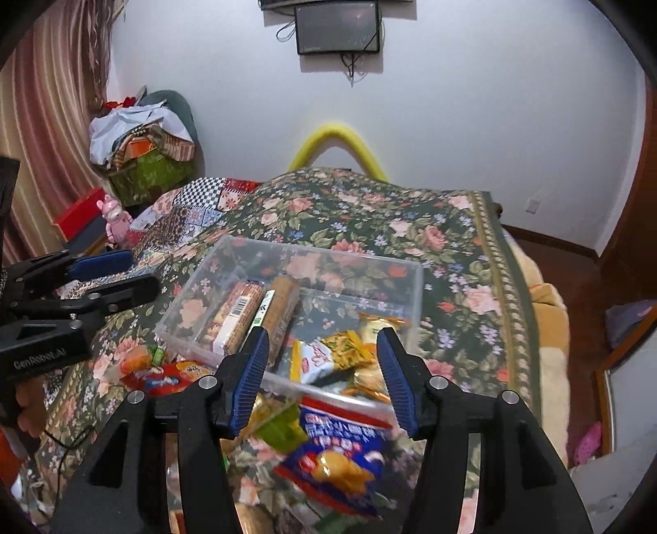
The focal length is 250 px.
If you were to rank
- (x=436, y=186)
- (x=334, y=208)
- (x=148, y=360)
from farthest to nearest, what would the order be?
(x=436, y=186)
(x=334, y=208)
(x=148, y=360)

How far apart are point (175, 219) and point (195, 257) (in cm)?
60.8

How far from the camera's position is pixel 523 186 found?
109.0 centimetres

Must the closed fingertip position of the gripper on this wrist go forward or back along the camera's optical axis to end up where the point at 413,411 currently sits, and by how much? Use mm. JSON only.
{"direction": "back", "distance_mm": 62}

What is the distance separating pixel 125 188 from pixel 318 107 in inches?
49.77

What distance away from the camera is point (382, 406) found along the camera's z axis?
0.169 m

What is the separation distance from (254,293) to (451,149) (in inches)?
51.34

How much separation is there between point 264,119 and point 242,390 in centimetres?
150.0

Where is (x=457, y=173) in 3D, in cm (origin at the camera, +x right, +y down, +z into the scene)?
(76.2, -55.6, 119.3)

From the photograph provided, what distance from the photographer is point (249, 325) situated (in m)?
0.299

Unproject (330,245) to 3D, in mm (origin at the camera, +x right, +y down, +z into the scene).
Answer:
(15, -43, 391)

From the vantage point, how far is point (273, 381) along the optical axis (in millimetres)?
191

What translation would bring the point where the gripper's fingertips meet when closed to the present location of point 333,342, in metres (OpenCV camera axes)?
(0.012, 0.036, 0.130)

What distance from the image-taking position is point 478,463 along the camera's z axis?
0.157m

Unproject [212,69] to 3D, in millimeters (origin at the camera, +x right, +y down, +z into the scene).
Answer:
(-636, -1193, 1028)

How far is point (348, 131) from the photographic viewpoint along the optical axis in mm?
1190

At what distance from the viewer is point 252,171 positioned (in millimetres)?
1488

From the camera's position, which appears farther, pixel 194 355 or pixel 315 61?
pixel 315 61

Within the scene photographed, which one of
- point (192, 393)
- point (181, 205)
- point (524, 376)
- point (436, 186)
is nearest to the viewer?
point (192, 393)

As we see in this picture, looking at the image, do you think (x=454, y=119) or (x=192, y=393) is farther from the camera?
(x=454, y=119)

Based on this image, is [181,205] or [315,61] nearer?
[181,205]

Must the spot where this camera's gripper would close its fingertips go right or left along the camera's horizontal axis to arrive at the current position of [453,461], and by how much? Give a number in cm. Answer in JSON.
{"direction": "right", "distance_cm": 3.2}

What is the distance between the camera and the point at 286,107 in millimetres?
1167

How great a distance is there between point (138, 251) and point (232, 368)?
0.881 m

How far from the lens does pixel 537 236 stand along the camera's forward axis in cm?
124.2

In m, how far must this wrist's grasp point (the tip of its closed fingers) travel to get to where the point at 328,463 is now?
0.094

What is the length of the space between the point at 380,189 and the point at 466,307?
0.447 metres
